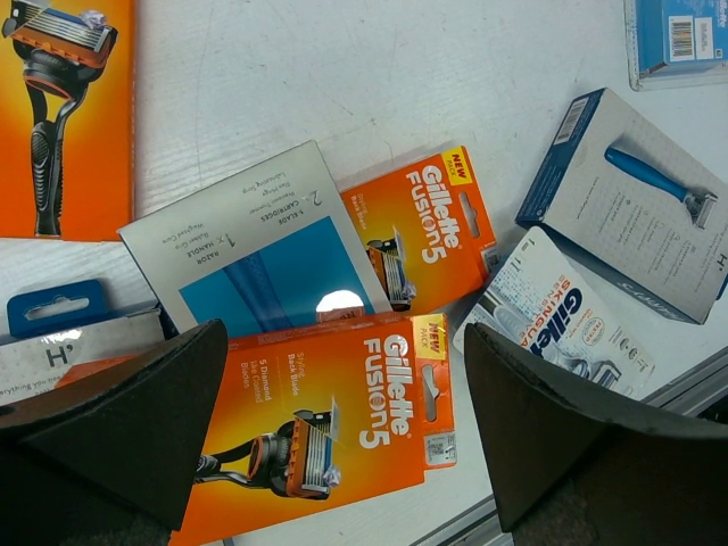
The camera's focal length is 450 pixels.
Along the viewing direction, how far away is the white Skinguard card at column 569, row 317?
13.4 inches
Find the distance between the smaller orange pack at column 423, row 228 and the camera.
12.0 inches
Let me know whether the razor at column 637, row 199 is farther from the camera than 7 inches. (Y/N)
Y
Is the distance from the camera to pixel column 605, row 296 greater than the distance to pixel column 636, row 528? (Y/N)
Y
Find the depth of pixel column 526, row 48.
13.3 inches
